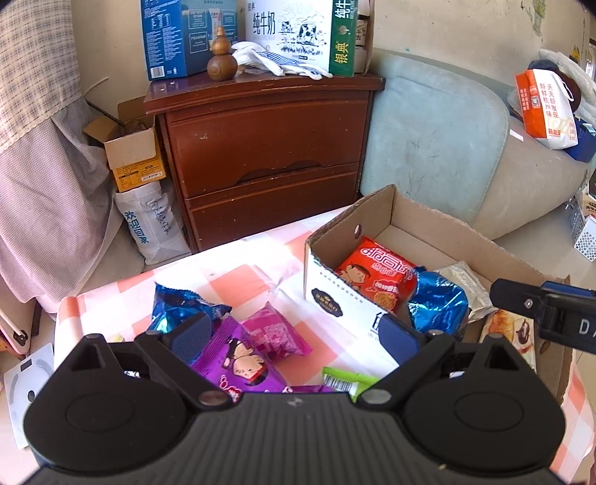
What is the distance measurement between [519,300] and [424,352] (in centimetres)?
10.9

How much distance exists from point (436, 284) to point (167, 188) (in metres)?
0.658

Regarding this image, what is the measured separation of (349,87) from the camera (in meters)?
0.484

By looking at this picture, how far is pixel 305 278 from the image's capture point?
0.292 meters

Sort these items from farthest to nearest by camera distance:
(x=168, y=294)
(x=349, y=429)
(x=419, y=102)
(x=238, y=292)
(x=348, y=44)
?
1. (x=419, y=102)
2. (x=348, y=44)
3. (x=238, y=292)
4. (x=168, y=294)
5. (x=349, y=429)

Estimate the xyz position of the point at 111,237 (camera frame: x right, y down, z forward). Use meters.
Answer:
(-0.470, -0.034, 0.604)

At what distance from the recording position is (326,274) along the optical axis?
258 millimetres

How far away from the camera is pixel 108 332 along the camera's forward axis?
0.267 meters

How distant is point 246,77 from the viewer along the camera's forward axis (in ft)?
1.418

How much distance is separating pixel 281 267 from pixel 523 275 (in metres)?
0.328

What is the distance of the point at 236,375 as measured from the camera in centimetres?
20.0

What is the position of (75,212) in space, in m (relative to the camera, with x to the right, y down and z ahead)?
(-0.472, -0.083, 0.455)

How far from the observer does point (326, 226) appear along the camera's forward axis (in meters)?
0.281

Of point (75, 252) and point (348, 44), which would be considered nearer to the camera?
point (348, 44)

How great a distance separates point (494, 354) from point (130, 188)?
2.368 feet

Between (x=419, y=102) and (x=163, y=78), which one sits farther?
(x=163, y=78)

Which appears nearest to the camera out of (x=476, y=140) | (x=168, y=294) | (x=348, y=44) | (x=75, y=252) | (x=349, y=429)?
(x=349, y=429)

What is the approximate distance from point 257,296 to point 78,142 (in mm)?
498

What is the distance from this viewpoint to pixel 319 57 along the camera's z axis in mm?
462

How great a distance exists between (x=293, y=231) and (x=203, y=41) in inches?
19.87

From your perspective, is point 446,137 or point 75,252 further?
point 75,252

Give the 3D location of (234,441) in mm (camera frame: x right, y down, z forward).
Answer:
(-12, 37, 43)

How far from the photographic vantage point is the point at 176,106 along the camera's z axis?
0.391 metres
